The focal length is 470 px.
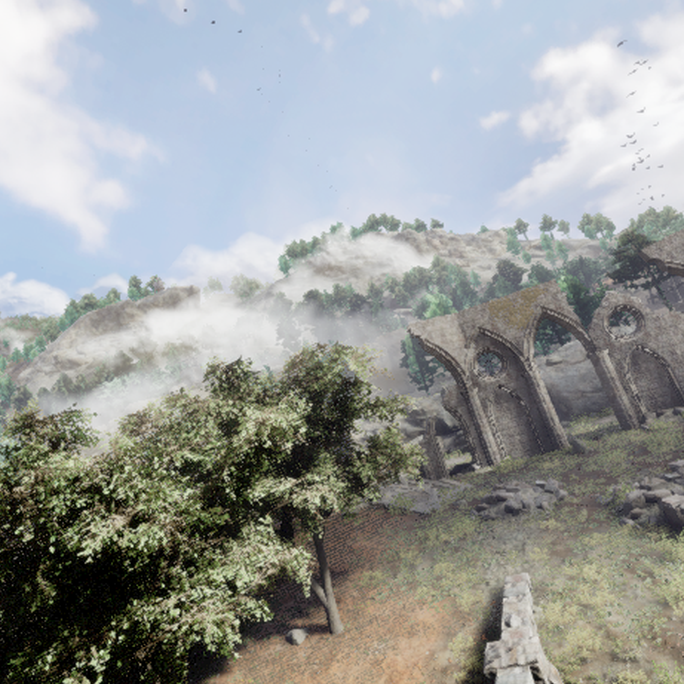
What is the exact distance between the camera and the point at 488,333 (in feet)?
103

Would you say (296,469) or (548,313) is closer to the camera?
(296,469)

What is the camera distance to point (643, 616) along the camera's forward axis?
1423cm

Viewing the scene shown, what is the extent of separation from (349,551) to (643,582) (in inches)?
481

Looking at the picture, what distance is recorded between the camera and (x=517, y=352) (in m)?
30.8

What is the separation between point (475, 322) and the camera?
31650 mm

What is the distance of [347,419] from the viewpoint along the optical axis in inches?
692

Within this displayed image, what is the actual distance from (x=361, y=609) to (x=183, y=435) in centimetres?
1041

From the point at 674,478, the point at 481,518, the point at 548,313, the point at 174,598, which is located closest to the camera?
the point at 174,598

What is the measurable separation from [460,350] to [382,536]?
505 inches

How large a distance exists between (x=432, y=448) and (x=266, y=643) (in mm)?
15598

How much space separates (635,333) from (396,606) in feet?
71.4

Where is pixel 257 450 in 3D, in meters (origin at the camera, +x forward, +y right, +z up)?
(12.14, -2.17, -2.69)

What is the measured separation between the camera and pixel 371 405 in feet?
65.6

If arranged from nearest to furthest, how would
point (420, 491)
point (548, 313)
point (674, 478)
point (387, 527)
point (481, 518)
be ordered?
point (674, 478) < point (481, 518) < point (387, 527) < point (420, 491) < point (548, 313)

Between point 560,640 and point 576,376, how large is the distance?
32291 mm

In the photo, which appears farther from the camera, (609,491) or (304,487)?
(609,491)

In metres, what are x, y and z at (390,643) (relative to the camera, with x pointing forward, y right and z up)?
(16.21, 1.49, -9.53)

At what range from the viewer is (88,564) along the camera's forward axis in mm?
10438

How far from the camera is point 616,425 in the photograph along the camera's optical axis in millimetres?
32834

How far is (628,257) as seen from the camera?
164ft

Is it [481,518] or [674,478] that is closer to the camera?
[674,478]

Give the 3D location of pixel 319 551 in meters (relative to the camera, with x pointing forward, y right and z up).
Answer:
(17.94, -0.88, -7.51)
